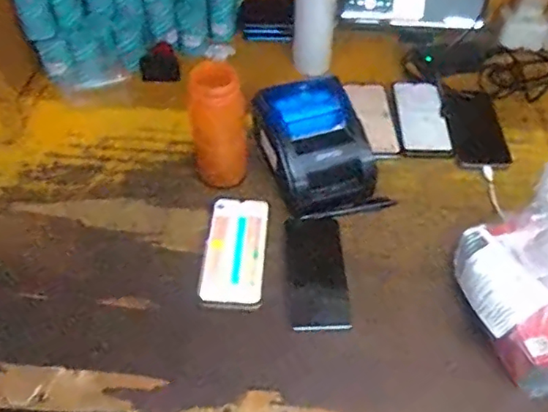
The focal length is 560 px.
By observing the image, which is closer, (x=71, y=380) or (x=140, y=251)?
(x=71, y=380)

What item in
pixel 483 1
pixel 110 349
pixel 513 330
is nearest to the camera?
pixel 513 330

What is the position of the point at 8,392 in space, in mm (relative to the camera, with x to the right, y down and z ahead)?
(-282, 198, 602)

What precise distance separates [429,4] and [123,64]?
0.552 metres

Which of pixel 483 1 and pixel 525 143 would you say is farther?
pixel 483 1

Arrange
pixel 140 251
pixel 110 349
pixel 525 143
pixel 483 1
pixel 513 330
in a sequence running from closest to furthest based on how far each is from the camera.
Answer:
1. pixel 513 330
2. pixel 110 349
3. pixel 140 251
4. pixel 525 143
5. pixel 483 1

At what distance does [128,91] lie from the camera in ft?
3.095

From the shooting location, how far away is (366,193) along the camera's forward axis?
2.523ft

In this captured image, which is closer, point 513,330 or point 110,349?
point 513,330

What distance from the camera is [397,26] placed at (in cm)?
101.2

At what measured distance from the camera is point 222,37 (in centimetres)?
105.1

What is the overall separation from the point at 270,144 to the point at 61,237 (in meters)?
0.305

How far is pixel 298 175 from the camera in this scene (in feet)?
2.442

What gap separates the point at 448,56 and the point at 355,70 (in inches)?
6.56

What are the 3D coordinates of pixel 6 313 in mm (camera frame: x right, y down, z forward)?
(-323, 129, 683)

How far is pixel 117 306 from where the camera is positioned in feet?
2.225

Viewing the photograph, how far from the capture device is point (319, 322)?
665 millimetres

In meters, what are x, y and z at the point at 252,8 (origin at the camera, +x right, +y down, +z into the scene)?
(-0.039, -0.367, 1.045)

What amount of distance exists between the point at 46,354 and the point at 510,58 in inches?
34.44

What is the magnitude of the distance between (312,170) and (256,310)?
7.89 inches

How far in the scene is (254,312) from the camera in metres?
0.674

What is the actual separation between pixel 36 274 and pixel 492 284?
1.804 ft

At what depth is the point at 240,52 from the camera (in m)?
1.056
